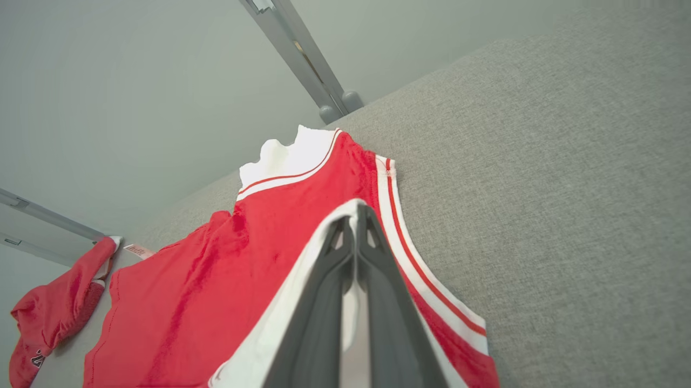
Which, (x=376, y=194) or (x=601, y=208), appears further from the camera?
(x=376, y=194)

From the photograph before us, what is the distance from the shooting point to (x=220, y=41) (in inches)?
20.85

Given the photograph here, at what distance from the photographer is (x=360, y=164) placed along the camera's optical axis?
23.8 cm

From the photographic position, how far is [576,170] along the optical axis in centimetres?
17.0

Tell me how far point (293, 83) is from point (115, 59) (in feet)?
1.213

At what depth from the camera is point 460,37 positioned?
55.2cm

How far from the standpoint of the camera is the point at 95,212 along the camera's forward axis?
876mm

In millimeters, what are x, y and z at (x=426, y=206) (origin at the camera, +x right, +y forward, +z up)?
(63, 205, -10)

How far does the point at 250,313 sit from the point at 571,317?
216mm

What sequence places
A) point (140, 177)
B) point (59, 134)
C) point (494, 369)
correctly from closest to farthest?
point (494, 369) → point (59, 134) → point (140, 177)

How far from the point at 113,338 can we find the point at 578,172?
488 mm

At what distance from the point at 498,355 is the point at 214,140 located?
2.462ft

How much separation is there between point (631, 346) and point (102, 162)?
40.86 inches

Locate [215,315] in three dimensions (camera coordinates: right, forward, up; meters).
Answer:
(-0.116, 0.237, -0.110)

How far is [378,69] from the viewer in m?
0.599

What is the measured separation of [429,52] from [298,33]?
282 millimetres

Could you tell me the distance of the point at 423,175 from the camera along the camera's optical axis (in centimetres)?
22.4

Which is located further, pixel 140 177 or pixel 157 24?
pixel 140 177

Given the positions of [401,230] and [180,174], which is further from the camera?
[180,174]

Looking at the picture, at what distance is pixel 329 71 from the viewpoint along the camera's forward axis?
596 mm

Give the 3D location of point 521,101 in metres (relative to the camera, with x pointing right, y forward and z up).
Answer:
(0.151, 0.223, 0.079)

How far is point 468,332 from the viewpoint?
0.146 meters

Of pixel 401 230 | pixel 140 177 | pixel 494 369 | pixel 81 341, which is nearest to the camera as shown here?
pixel 494 369
